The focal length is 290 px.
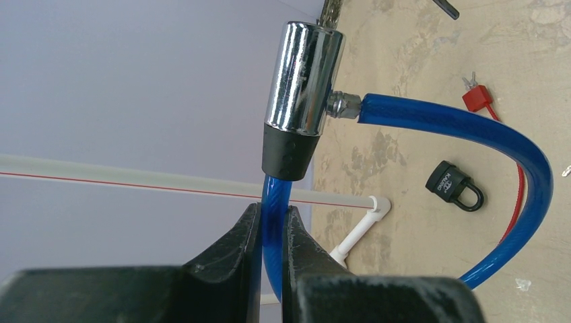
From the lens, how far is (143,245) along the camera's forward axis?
0.657 metres

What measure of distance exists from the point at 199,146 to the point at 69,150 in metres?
0.276

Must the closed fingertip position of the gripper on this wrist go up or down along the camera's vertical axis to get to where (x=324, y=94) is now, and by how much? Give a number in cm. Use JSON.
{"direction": "up", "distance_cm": 5.0}

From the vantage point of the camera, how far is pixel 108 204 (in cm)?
63.4

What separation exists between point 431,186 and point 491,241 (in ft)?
0.376

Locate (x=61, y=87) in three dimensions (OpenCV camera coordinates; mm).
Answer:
(-491, -165, 615)

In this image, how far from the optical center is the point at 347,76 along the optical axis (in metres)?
0.802

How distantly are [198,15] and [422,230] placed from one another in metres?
0.785

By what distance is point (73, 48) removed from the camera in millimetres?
643

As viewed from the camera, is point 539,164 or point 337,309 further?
point 539,164

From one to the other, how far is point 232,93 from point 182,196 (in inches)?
12.41

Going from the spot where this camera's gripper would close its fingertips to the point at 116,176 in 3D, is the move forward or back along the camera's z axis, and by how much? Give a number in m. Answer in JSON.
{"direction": "forward", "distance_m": 0.219}

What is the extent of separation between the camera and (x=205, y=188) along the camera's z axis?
1.369ft

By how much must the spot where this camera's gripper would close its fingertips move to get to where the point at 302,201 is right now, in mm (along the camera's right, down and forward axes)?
(29, 40, 346)

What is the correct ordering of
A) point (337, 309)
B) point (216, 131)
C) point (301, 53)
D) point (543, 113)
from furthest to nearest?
point (216, 131) > point (543, 113) > point (301, 53) > point (337, 309)

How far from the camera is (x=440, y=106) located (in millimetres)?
121

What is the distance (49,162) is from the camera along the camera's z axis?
33.7 centimetres

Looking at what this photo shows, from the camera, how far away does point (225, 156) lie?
0.782 meters

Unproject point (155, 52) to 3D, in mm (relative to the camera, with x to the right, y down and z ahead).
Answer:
(-344, -286, 733)

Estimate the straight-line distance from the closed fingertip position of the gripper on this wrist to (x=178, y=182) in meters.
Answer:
0.295

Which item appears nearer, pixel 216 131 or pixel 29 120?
pixel 29 120

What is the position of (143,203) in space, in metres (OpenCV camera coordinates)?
(-0.342, 0.092, 0.669)

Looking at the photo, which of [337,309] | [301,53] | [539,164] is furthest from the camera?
[539,164]

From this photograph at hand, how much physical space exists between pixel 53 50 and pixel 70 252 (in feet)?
1.423

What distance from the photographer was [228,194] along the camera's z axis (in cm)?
43.3

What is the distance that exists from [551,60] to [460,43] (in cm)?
15.3

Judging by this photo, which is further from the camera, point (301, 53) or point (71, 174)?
point (71, 174)
